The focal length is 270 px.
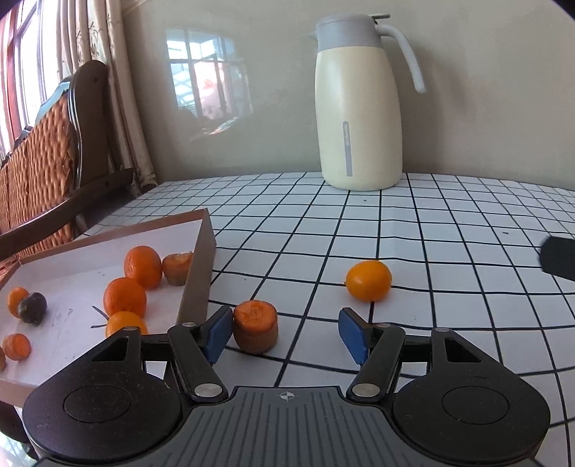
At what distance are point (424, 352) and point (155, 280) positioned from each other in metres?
0.22

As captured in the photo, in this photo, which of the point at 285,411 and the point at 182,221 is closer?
the point at 285,411

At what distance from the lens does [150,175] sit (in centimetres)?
64.2

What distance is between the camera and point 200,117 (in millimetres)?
543

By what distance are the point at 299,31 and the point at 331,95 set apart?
21.1cm

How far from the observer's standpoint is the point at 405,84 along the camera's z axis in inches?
14.92

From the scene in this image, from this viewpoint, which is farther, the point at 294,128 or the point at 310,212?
the point at 294,128

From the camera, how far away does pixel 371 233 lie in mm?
275

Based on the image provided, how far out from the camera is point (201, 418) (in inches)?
1.95

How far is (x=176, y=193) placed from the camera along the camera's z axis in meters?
0.51

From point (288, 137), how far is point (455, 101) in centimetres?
33.9

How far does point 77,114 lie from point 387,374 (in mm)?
741

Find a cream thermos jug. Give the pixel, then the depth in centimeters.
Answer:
[359, 107], 31.7 centimeters

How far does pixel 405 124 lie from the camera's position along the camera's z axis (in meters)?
0.42

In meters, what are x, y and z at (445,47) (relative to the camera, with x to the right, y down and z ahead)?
(0.281, -0.358, 0.311)

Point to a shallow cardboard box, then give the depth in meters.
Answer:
(196,276), 0.192 meters

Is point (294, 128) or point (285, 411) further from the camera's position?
point (294, 128)

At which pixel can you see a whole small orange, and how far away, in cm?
(368, 280), 18.0 cm

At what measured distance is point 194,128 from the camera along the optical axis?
0.56 m

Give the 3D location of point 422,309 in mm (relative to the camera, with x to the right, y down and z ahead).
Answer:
(98, 44, 174)

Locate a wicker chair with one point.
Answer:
[46,172]
